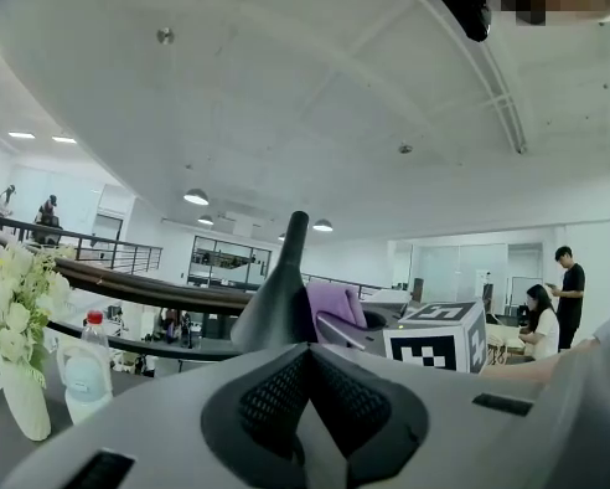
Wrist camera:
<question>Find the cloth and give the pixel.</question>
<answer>x=337, y=302</answer>
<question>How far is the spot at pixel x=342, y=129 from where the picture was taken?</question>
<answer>Roughly 9.4 feet</answer>
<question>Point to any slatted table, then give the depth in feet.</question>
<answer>No slatted table in view</answer>
